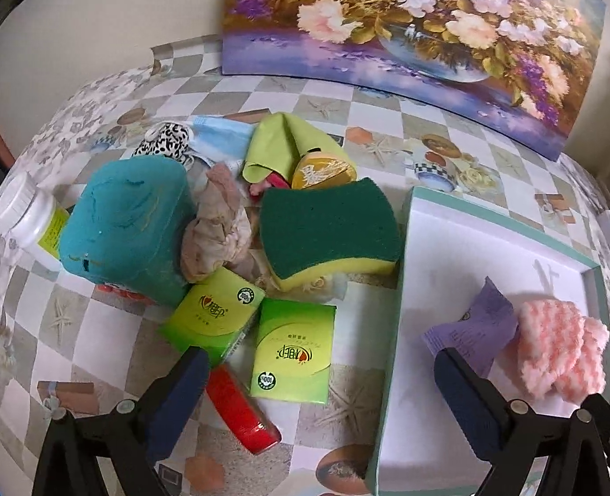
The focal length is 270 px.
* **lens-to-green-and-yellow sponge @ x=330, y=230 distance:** 7 inches
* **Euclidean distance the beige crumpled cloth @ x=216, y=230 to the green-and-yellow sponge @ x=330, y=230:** 3 inches
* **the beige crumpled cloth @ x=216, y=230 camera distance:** 6 inches
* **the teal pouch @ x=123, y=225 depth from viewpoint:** 5 inches
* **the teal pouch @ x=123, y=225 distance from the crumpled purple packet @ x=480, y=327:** 9 inches
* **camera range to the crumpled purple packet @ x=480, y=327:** 6 inches
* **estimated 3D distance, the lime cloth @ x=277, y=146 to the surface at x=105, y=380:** 10 inches
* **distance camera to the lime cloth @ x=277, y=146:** 9 inches
